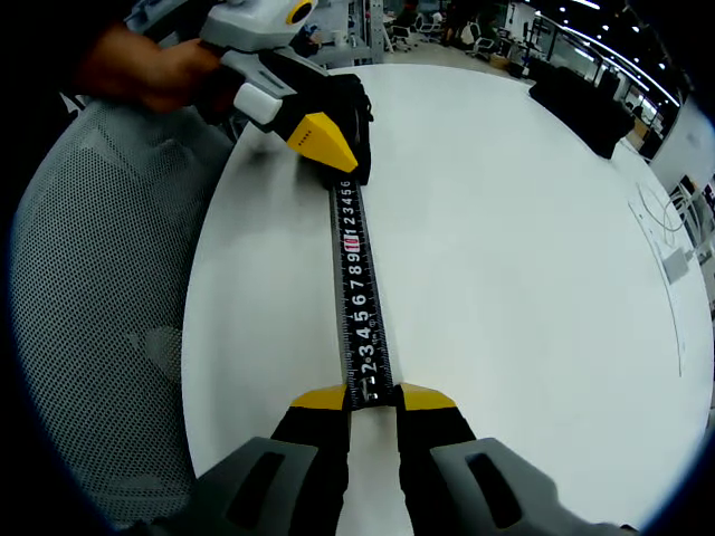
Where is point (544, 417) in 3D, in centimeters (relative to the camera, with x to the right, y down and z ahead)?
(12.1, 9.7, 10.4)

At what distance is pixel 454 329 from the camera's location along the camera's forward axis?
13.7 centimetres

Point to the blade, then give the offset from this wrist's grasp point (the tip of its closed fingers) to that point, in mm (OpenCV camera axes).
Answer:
(354, 293), offset (-11, -51, 10)

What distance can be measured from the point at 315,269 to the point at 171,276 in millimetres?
144

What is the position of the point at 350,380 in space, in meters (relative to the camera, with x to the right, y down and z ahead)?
(-0.008, 0.054, 0.112)

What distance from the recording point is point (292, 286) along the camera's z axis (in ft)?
0.508

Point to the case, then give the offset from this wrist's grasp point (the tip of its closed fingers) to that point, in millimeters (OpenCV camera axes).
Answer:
(341, 98), offset (-22, -185, 7)

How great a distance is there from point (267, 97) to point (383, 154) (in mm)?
127

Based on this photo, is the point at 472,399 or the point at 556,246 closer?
the point at 472,399

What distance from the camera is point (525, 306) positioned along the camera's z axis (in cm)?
13.9

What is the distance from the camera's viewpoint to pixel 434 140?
220 millimetres

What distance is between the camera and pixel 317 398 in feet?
0.286

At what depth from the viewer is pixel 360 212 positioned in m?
0.167

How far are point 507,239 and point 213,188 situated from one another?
0.305 m

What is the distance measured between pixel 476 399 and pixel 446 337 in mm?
44

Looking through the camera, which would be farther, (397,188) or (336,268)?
(397,188)

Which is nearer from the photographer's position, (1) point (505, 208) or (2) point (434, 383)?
(2) point (434, 383)

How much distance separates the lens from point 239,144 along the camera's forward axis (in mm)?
245

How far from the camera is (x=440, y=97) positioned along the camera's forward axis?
27.6cm
